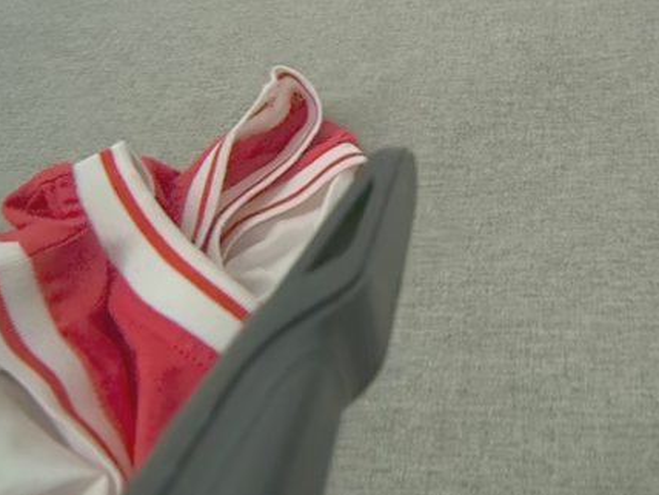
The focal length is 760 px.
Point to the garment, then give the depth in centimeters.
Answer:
(97,307), 22.8 centimeters

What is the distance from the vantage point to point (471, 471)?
20.5 centimetres

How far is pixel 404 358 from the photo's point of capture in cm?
23.1

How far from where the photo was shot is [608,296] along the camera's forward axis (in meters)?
0.213

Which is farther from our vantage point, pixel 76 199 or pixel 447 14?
pixel 447 14

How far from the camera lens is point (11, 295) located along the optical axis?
0.739 feet

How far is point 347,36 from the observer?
13.54 inches

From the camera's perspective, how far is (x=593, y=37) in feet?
0.932

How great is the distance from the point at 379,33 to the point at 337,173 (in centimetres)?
9.9

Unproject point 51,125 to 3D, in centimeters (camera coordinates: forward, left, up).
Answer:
(37.4, 11.9, 5.6)

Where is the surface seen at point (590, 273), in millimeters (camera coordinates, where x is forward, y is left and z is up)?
(220, -77, -9)

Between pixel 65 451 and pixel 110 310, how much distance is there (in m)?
0.035

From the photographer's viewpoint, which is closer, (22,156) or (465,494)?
(465,494)

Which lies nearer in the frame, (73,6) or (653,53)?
(653,53)

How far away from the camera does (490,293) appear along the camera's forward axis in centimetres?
23.1

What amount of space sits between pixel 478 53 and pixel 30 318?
0.594 ft

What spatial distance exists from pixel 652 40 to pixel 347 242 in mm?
230

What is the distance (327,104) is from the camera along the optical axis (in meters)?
0.314
